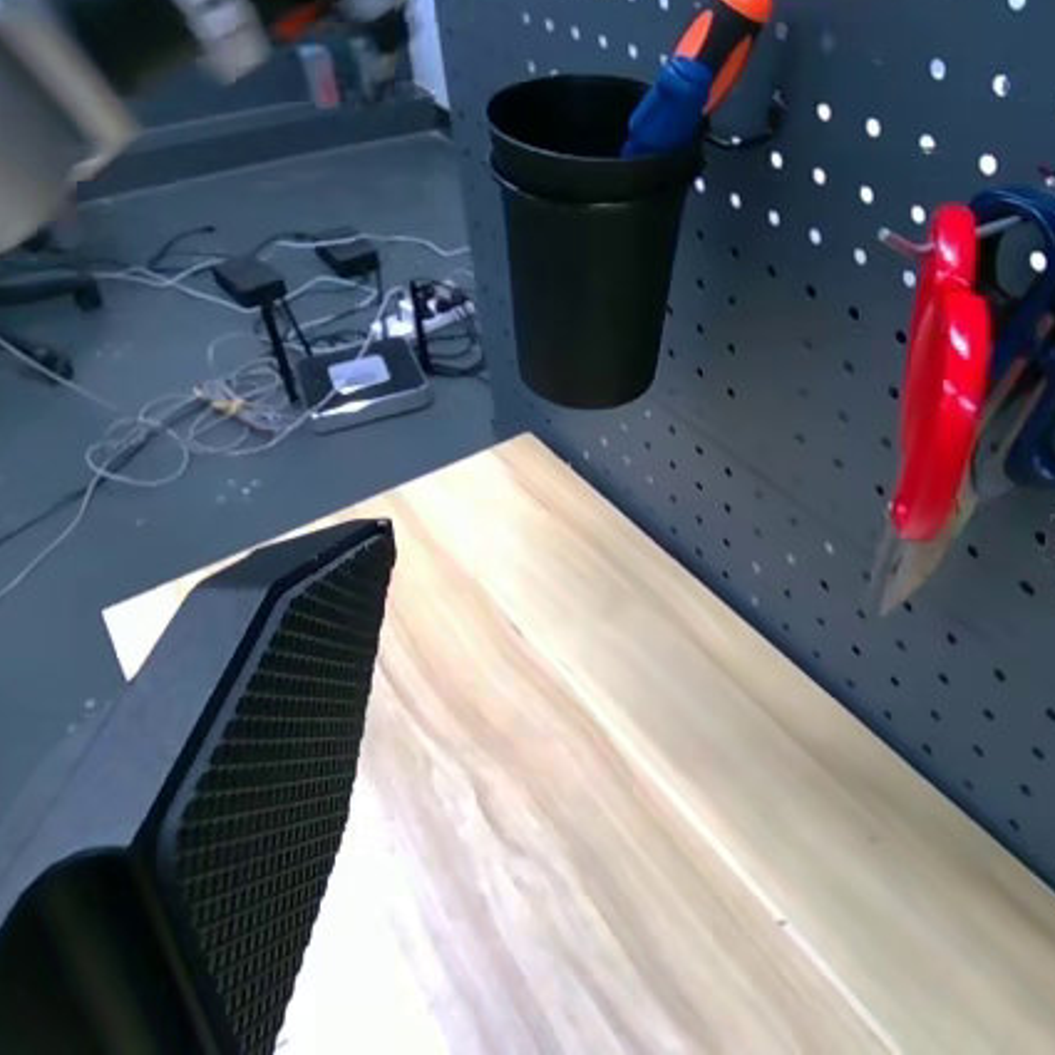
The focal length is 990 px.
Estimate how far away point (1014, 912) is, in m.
0.38
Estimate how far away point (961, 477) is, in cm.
26.1
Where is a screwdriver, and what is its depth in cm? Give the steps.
Position in the image: (713, 50)
Edge pixels: (674, 56), (729, 89)
Size in pixels = √((729 - 674)² + (89 - 56)²) = 64 px
Real size ≈ 2.3 cm
Distance from the camera = focal length · real size / size in pixels = 990 · 2.3 / 64 = 35.6 cm
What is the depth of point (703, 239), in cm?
41.8
